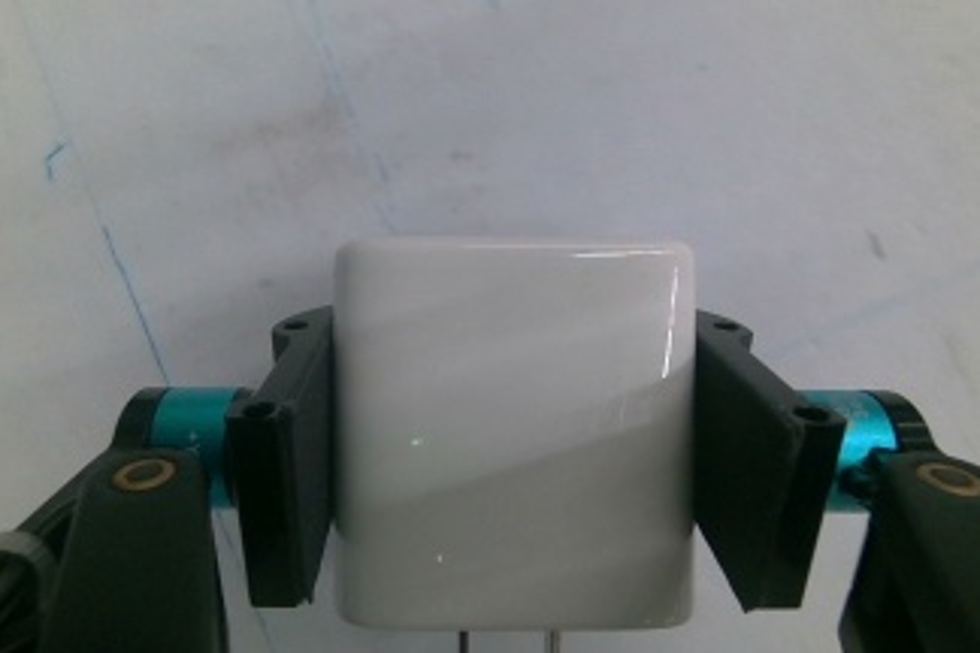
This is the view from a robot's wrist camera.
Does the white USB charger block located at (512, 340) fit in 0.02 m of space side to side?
No.
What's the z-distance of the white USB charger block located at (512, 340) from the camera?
I'd estimate 3.3 in.
